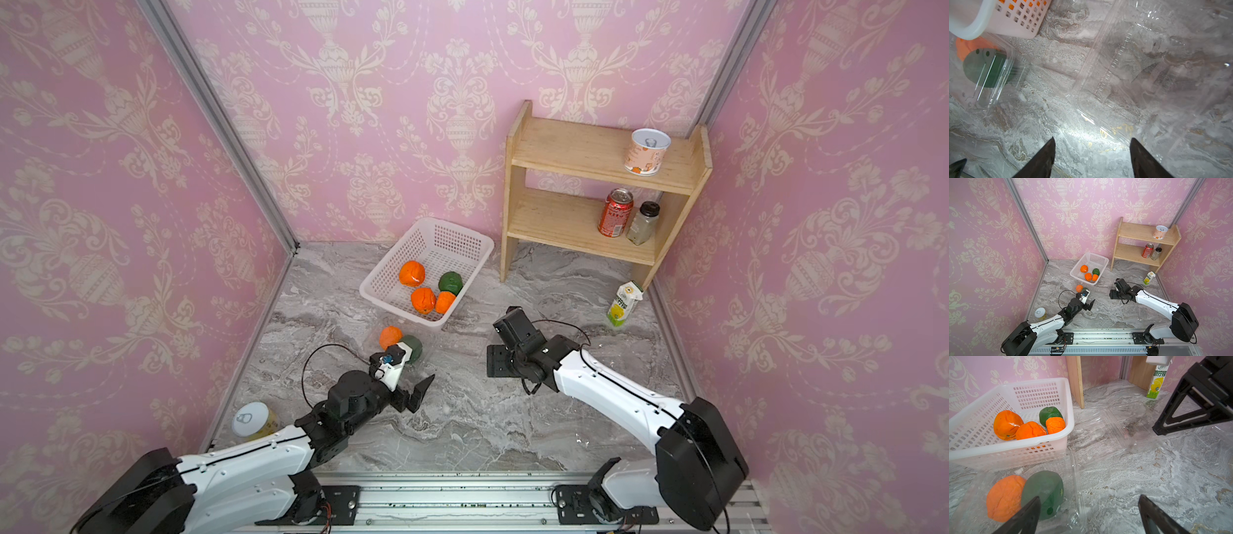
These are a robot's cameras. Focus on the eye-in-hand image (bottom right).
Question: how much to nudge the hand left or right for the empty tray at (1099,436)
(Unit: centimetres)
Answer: right 3.1 cm

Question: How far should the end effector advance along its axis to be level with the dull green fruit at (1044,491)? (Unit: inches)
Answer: 1.7 in

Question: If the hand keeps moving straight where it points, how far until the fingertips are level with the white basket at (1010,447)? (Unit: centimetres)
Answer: 7.5 cm

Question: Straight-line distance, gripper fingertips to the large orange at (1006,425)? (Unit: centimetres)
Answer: 30.5 cm

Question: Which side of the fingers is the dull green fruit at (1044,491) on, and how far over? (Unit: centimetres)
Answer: left 7.0 cm

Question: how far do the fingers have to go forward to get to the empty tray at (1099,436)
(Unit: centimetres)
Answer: 23.5 cm

